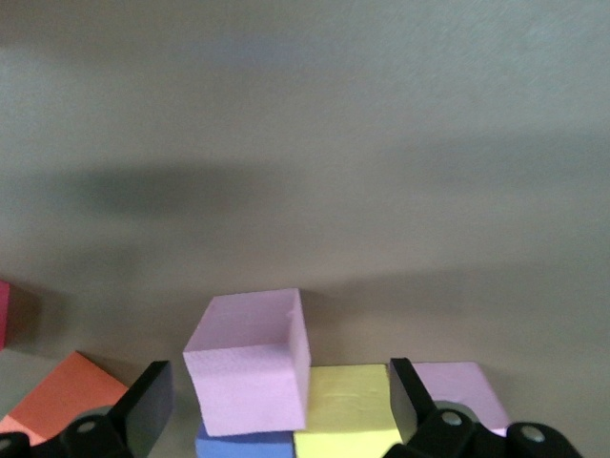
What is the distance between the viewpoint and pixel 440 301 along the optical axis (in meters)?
0.252

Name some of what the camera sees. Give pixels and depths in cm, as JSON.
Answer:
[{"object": "yellow block", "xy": [343, 412], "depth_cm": 23.0}, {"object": "pink block", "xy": [249, 366], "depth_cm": 20.0}]

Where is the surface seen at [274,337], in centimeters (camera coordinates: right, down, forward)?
(-1.8, 5.8, 20.1)

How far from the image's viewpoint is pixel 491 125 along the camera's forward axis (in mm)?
215

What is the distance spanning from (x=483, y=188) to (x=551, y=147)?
4.4 cm

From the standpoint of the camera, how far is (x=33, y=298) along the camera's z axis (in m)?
0.266

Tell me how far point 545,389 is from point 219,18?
334 millimetres

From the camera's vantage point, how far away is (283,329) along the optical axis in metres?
0.207

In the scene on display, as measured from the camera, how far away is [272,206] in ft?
0.775

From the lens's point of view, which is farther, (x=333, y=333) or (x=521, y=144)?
(x=333, y=333)

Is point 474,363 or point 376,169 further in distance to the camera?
point 474,363

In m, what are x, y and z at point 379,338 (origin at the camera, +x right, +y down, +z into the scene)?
(0.052, 0.077, 0.263)

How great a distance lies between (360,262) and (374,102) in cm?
10.1

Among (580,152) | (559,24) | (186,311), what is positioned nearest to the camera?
(559,24)

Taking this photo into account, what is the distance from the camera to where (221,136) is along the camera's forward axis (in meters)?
0.224

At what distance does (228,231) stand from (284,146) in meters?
0.067

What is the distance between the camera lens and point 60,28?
20.9cm

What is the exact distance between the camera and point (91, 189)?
238mm
